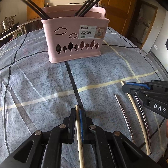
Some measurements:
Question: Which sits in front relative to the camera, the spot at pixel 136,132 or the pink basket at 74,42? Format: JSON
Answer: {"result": "spot at pixel 136,132"}

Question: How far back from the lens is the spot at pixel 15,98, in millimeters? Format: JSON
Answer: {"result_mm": 115}

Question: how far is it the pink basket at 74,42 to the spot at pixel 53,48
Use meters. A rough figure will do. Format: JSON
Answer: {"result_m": 0.05}

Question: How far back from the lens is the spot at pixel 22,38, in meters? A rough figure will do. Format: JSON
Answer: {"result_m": 0.28}

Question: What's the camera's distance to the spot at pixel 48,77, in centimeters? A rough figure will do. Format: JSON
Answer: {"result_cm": 15}

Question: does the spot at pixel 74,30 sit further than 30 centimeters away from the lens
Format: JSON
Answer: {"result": false}

